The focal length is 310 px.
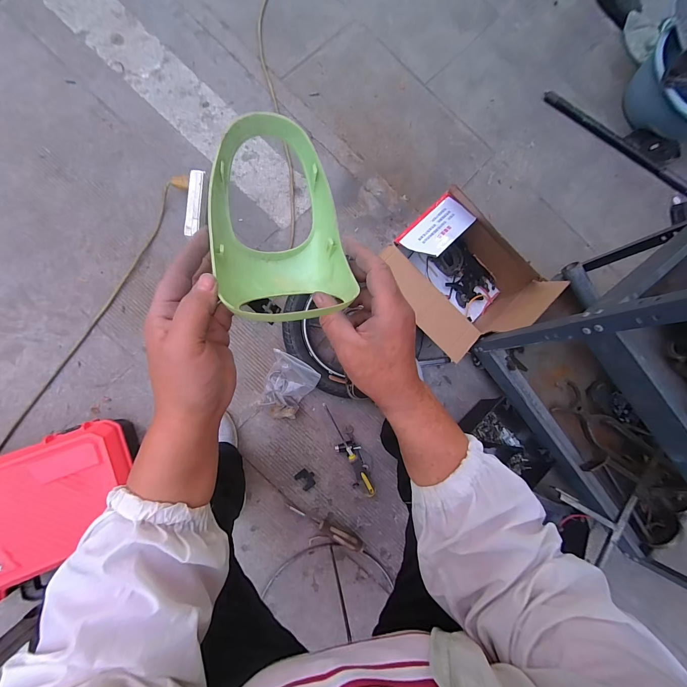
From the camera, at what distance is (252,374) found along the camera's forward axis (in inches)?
31.30

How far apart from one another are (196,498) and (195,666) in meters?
0.121

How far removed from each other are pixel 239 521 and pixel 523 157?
4.387 ft

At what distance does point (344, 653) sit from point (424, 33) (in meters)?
1.496

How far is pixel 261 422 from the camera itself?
782 millimetres

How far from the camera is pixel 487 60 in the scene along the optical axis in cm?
102.8

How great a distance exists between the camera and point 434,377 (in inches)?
33.88

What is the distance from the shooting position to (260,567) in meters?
0.742

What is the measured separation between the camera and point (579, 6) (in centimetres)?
110.0

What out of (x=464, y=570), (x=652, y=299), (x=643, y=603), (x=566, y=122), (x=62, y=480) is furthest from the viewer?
(x=566, y=122)

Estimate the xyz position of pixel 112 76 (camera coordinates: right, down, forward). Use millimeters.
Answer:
(-622, -720, 838)

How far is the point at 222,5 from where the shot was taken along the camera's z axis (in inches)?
35.77

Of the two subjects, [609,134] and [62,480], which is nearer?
[62,480]

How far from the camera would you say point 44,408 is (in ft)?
2.397

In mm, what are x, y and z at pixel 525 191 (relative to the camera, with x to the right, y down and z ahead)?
(569, -476, 975)

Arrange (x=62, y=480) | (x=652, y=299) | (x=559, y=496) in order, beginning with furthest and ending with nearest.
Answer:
1. (x=559, y=496)
2. (x=62, y=480)
3. (x=652, y=299)

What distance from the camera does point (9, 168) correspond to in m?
0.780

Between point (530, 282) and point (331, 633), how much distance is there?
0.994 meters

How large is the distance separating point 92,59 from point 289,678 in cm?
133.9

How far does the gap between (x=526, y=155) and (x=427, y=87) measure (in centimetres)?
38.4

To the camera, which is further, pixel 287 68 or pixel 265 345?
pixel 287 68

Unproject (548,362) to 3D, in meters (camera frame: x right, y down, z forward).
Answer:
(0.562, 0.052, 0.850)

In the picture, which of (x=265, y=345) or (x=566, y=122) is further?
(x=566, y=122)
